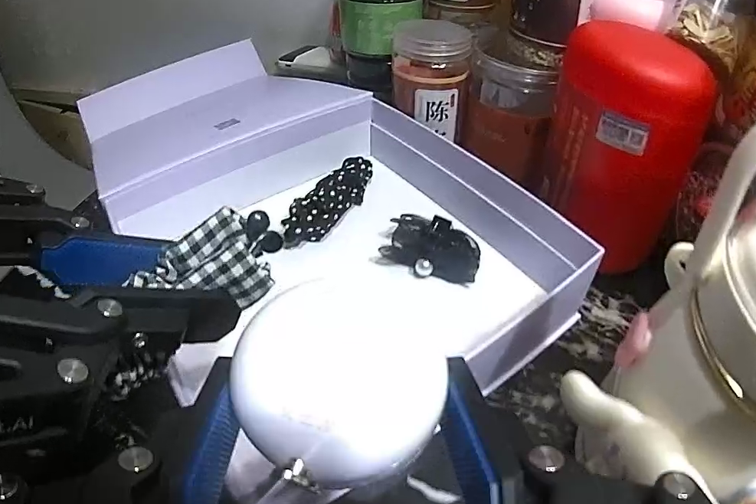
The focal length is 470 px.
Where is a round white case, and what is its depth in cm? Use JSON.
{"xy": [339, 381], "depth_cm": 9.3}
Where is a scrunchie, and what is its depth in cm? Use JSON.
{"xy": [220, 259], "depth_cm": 15.0}
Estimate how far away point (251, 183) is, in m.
0.350
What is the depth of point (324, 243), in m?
0.327
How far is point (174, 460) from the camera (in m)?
0.078
